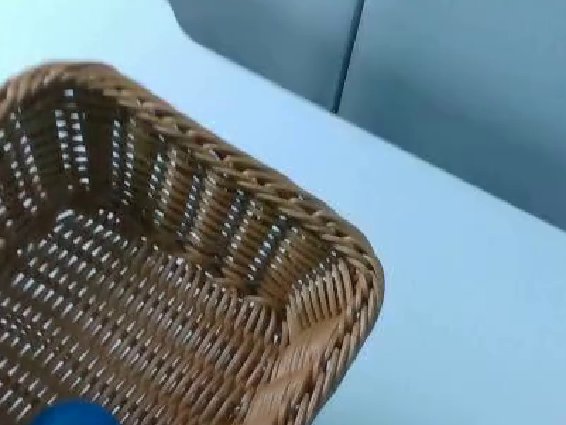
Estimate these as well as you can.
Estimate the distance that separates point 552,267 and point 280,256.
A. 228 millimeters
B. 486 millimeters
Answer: A
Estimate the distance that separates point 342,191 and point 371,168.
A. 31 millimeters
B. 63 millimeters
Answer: A
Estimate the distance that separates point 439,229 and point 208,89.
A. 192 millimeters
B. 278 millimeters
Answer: A
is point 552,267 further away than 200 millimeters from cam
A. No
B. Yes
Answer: B
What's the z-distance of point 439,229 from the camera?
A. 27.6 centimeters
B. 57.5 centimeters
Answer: B
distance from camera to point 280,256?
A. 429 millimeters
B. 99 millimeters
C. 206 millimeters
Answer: A
